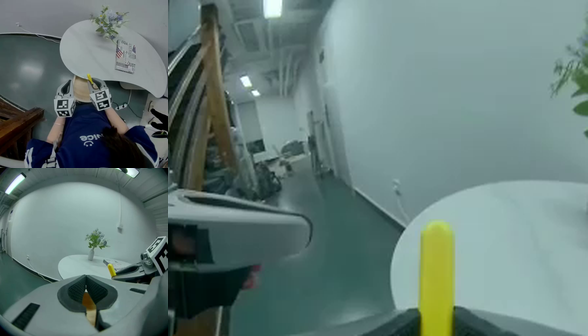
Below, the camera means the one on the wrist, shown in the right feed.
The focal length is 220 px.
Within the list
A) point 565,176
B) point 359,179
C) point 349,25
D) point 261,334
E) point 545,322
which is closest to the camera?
point 545,322

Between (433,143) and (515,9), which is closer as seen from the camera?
(515,9)

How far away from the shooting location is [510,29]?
564mm

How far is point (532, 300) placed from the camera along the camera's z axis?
0.524ft

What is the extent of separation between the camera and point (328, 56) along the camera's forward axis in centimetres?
256.6

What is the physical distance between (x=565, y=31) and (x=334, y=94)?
244.0 centimetres

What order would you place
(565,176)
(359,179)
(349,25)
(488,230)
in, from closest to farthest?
(488,230)
(565,176)
(349,25)
(359,179)

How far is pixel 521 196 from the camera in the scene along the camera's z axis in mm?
388

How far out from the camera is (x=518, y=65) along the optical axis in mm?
570

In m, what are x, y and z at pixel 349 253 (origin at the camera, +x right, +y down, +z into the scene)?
(-0.231, 0.615, 1.558)

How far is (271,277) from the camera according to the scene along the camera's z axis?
141.0 centimetres

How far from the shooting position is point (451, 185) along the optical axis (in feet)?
3.245

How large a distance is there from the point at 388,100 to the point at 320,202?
165.3cm

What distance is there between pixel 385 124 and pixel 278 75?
12.428 feet

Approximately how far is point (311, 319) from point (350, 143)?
172.5cm

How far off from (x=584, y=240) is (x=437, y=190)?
89.8 centimetres

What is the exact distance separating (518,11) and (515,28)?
0.057m

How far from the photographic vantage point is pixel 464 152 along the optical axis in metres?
0.870

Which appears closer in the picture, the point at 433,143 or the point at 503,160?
the point at 503,160

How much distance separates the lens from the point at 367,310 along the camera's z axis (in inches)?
40.06

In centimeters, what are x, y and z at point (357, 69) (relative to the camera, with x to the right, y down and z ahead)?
(-18.6, -80.2, 180.3)

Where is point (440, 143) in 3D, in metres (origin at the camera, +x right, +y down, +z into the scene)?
(0.289, -0.122, 1.014)

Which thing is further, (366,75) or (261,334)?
(366,75)
